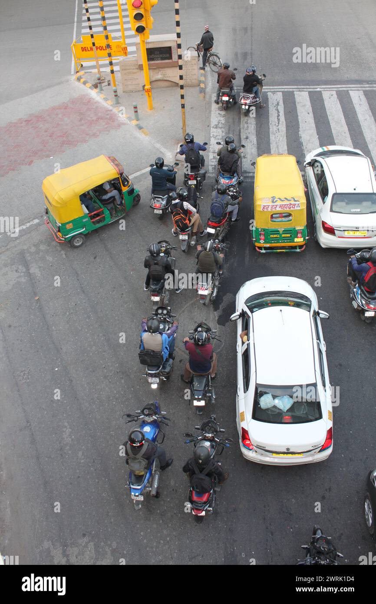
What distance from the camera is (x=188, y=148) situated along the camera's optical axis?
1288 centimetres

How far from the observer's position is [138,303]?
11.0 m

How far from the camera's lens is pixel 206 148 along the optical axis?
13766mm

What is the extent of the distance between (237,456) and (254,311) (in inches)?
109

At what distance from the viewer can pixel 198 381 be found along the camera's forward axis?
28.2 ft

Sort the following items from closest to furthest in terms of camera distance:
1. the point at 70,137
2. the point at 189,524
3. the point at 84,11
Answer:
the point at 189,524, the point at 70,137, the point at 84,11

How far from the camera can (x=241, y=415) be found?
7.90 meters

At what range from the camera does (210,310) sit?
10.7 m

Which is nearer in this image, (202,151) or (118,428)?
(118,428)

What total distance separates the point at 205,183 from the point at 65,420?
8.37m

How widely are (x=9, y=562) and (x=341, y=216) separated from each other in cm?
979

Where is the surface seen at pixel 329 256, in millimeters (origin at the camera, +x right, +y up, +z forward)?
(3617, 1172, 11570)

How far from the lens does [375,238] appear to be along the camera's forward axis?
10.8 meters

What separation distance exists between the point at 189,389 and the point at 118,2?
18010 mm

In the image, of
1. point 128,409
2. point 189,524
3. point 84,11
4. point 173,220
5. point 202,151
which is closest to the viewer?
point 189,524

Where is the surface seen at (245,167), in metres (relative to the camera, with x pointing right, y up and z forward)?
(1.81, 4.27, 14.36)

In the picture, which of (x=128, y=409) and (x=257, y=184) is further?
(x=257, y=184)

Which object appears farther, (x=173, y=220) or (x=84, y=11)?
(x=84, y=11)

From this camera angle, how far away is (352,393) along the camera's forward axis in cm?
903

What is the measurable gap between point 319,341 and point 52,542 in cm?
593

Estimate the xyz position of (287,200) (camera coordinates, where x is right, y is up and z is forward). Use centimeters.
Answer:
(238, 243, 1084)

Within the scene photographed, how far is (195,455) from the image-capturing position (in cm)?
693

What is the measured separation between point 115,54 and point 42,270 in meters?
13.2
